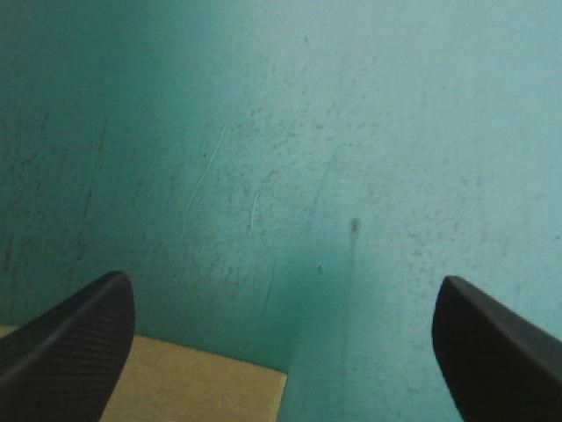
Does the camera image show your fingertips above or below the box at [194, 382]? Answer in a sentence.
The fingertips appear above the box at [194, 382] in the camera image.
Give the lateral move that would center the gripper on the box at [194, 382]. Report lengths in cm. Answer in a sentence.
Measured sideways from the fingers, the position of the box at [194, 382] is 5.9 cm left.
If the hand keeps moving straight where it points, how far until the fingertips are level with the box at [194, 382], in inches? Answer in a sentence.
Counting only the direction the gripper points, the box at [194, 382] is ahead of the jaw tips by 4.9 in.
